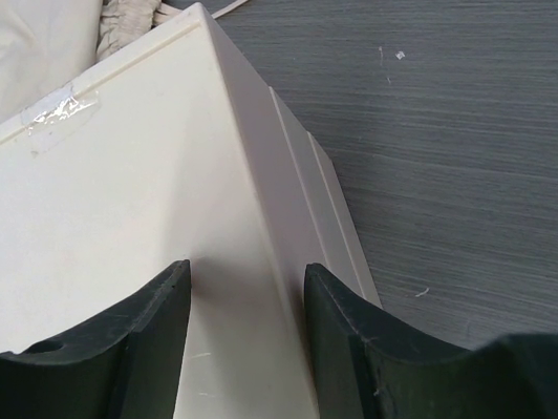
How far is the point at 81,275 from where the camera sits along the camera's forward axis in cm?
16.4

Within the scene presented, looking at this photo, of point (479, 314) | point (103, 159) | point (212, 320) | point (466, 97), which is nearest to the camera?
point (212, 320)

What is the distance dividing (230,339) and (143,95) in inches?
4.05

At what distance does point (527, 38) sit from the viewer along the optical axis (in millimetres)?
349

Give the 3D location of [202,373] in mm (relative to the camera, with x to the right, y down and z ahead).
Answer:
(-27, 57, 141)

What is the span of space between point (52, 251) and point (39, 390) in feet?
0.47

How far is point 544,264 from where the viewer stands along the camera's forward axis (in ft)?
1.05

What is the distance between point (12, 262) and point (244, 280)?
115mm

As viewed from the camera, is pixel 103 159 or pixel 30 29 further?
pixel 30 29

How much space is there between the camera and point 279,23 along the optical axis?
1.396 feet

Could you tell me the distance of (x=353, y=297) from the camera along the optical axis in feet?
0.35

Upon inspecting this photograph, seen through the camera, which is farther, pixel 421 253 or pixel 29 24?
pixel 29 24

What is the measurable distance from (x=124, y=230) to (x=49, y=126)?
0.07 metres

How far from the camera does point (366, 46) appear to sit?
15.41 inches

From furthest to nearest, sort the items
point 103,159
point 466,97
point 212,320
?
point 466,97 → point 103,159 → point 212,320

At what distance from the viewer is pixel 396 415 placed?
57 millimetres

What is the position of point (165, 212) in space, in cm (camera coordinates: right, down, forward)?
(-4.3, 0.1, 15.5)

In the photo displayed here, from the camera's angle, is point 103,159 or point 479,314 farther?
point 479,314

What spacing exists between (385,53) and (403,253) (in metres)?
0.18

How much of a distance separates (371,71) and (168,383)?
34.8 cm

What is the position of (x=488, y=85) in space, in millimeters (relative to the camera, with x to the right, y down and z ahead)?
(172, -102, 352)

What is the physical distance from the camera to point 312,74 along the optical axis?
0.41 meters

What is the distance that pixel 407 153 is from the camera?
365 mm
